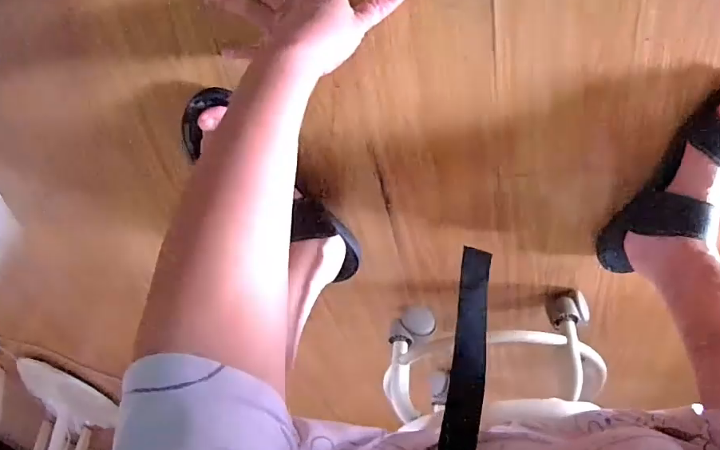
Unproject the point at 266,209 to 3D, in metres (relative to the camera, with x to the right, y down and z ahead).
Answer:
(-0.056, -0.009, 0.291)

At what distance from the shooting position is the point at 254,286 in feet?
0.871

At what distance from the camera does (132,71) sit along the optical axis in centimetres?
45.1

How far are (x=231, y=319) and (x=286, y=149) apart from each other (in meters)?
0.119

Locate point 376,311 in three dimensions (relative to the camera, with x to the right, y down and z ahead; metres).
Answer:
(0.022, 0.128, 0.735)

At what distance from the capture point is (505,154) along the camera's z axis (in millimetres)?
485

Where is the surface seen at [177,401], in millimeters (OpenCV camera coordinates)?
(-87, 76, 202)

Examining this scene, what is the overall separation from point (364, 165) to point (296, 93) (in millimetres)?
204

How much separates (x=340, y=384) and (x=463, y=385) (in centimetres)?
66.3

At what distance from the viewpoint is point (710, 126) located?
0.377 m

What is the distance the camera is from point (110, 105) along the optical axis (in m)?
0.473

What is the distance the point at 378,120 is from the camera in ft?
1.553

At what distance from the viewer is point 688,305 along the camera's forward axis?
1.158 ft

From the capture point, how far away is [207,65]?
44.2 cm

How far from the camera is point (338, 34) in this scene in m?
0.353
